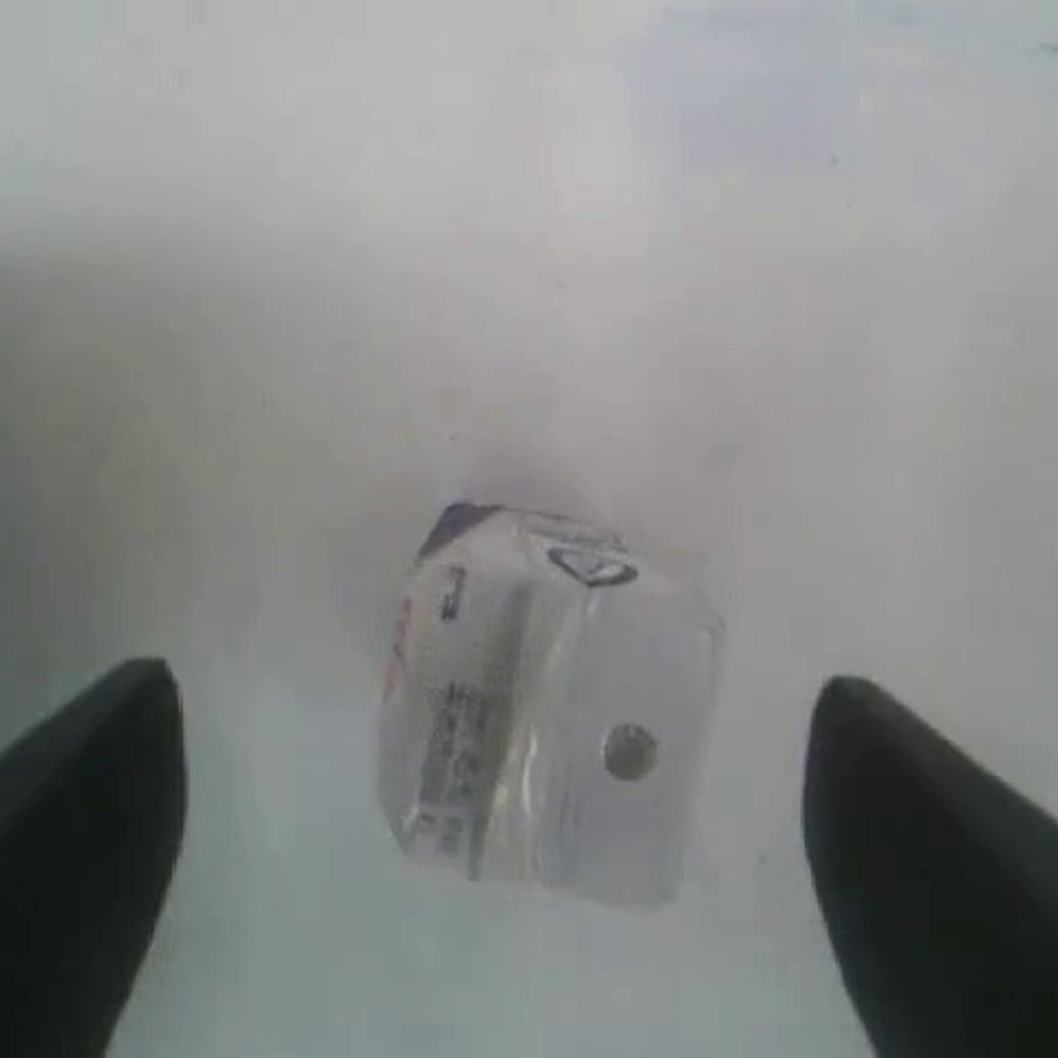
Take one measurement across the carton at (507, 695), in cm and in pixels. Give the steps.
Real size ≈ 4.7 cm
Endpoints: (387, 672), (707, 734)
Size in the image = √((707 − 387)² + (734 − 672)²) = 326 px
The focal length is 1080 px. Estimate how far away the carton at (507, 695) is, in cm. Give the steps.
Distance from the camera = focal length × real size / size in the image = 1080 × 4.7 / 326 = 15.6 cm
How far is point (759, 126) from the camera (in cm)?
26.5
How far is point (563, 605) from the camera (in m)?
0.150
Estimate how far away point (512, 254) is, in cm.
26.2
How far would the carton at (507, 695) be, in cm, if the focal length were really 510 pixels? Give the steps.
Distance from the camera = focal length × real size / size in the image = 510 × 4.7 / 326 = 7.4 cm
